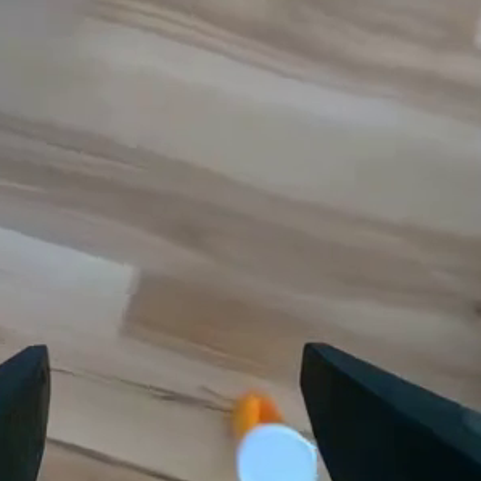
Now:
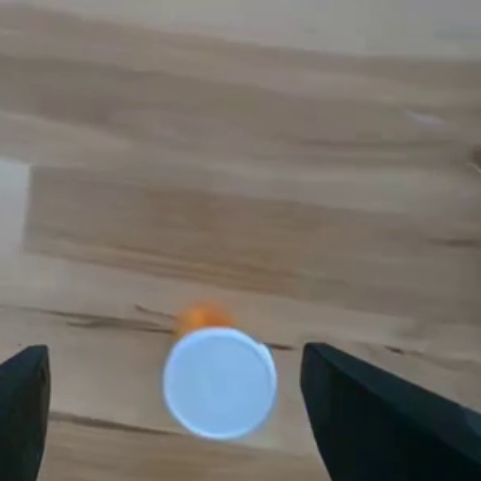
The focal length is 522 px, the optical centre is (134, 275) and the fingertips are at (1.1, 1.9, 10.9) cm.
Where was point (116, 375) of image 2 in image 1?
[183, 441]
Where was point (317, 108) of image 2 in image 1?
[357, 256]
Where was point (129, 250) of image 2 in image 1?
[202, 344]
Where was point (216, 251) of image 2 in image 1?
[271, 355]
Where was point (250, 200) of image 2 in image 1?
[300, 318]
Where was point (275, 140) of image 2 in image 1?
[323, 276]
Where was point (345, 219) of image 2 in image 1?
[372, 344]
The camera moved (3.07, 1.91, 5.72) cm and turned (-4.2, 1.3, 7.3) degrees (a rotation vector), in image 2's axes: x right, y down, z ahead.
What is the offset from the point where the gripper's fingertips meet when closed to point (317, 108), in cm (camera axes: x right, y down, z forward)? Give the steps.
In image 1: (357, 256)
Lens distortion: small
With the camera's turn undone = (357, 256) rotated by (4.2, -1.3, -7.3) degrees = (338, 191)
Parallax in y = 191 - 108 = 83 px
Pixels from centre = 191 - 275 = -84 px
Depth = (focal length · move down - pixels from centre · move ahead) / parallax = (522 · 1.91 - (-84) · 5.72) / 83 = (997.02 - (-480.48)) / 83 = 1477.5 / 83 = 17.8 cm
Right of the camera = (x - centre x) · depth / focal length = (317 - 134) · 17.8 / 522 = 6.2 cm
Down from the camera = (y - centre y) · depth / focal length = (108 - 275) · 17.8 / 522 = -5.7 cm
Offset = (right, down, depth) - fingertips = (6.2, -5.7, 17.8) - (1.1, 1.9, 10.9) = (5.1, -7.6, 6.9) cm
Between the fingers? no
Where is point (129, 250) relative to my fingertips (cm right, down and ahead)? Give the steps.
In image 1: (202, 344)
Lens distortion: small
With the camera's turn undone = (202, 344) rotated by (4.2, -1.3, -7.3) degrees = (195, 297)
Parallax in x = 195 - 129 = 66 px
Pixels from centre = 195 - 134 = 61 px
Depth = (focal length · move right - pixels from centre · move ahead) / parallax = (522 · 3.07 - 61 · 5.72) / 66 = (1602.54 - 348.92) / 66 = 1253.62 / 66 = 19.0 cm
Right of the camera = (x - centre x) · depth / focal length = (129 - 134) · 19.0 / 522 = -0.2 cm
Down from the camera = (y - centre y) · depth / focal length = (250 - 275) · 19.0 / 522 = -0.9 cm
Offset = (right, down, depth) - fingertips = (-0.2, -0.9, 19.0) - (1.1, 1.9, 10.9) = (-1.3, -2.8, 8.1) cm
Between the fingers? no
